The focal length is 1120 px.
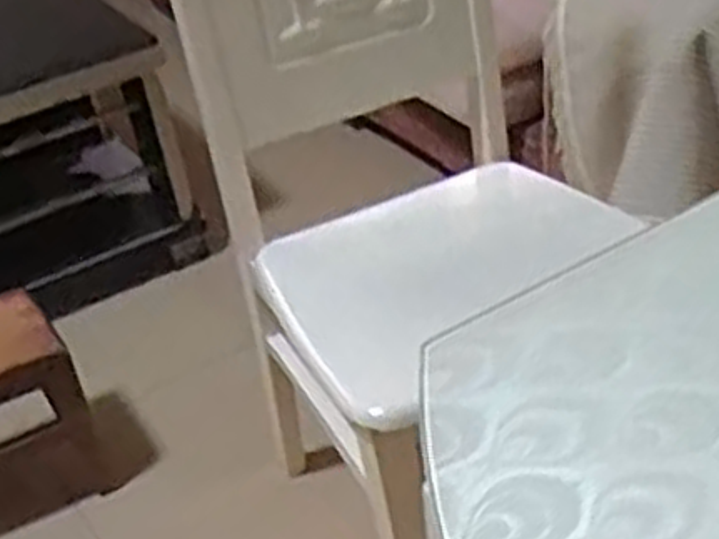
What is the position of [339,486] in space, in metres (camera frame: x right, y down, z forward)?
(-0.029, 0.310, 1.581)

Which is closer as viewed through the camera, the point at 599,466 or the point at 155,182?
the point at 599,466

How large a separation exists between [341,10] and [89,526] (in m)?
0.83

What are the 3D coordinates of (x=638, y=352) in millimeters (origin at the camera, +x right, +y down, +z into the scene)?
(147, 44, 582)

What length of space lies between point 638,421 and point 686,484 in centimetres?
4.7

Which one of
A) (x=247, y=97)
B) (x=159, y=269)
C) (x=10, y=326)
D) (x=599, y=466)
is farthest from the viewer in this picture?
(x=159, y=269)

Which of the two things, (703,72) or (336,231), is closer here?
(336,231)

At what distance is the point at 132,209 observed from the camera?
2.11 metres

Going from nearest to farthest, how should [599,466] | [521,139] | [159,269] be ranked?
[599,466], [521,139], [159,269]

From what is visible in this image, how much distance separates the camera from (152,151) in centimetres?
212.4

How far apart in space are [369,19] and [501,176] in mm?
267

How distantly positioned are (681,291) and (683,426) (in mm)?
111

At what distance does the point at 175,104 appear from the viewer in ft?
6.77

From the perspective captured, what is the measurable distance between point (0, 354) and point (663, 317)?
3.729ft

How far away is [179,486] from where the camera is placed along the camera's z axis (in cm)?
166.3

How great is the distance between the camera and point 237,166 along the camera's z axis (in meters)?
1.34

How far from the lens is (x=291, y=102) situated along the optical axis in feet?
4.42

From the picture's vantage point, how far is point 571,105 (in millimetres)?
1797

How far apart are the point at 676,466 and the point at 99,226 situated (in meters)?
1.72

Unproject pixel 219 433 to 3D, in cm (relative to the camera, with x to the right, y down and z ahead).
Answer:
(-21.4, 25.1, 170.7)

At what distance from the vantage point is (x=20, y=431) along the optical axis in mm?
1605

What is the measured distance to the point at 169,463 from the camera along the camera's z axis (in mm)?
1691
